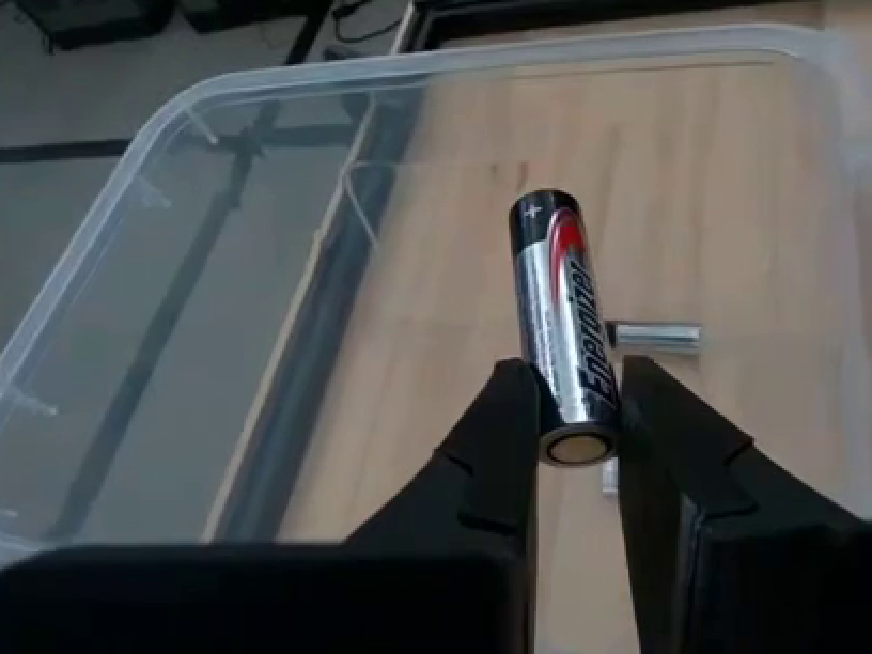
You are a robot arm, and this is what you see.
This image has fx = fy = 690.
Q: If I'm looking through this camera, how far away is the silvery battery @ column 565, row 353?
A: 10.0 centimeters.
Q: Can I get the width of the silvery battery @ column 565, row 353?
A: 1.3 centimeters.
